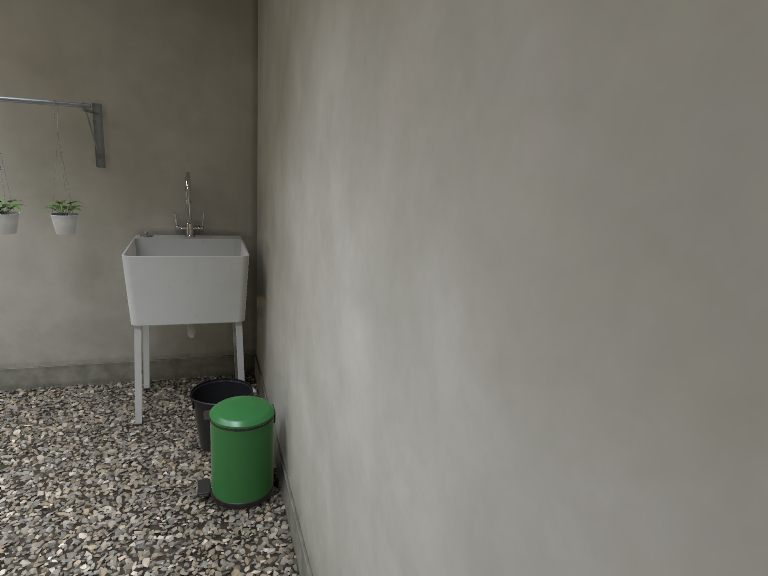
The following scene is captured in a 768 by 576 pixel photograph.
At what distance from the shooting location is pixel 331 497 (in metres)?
1.36

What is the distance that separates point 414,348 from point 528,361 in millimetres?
298

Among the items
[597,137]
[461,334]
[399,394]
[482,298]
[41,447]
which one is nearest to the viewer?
[597,137]

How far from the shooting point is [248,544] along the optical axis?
6.249ft

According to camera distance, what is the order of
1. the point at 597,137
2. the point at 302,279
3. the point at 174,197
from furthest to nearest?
the point at 174,197, the point at 302,279, the point at 597,137

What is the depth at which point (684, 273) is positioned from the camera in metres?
0.35

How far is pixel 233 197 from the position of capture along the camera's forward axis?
9.944ft

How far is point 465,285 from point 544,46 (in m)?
0.27

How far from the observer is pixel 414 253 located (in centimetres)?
78.9

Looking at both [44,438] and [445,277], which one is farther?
[44,438]

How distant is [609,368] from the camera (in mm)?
412

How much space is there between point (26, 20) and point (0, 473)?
2.07 m

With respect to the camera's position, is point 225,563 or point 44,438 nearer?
point 225,563

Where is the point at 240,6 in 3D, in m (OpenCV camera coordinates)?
(-0.755, -1.482, 2.798)

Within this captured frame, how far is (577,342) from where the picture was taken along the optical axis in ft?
1.47

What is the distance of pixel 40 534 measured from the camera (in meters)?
1.89

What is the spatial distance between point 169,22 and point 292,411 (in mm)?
2106

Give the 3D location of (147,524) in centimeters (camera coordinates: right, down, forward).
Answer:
(-87.3, 87.3, 196.2)

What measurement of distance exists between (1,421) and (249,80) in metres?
2.14

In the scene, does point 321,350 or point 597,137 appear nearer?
point 597,137

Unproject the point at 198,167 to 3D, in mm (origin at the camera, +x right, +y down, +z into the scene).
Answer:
(-1024, -665, 2933)

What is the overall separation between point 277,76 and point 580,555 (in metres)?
2.12

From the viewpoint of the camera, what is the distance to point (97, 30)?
2.63m
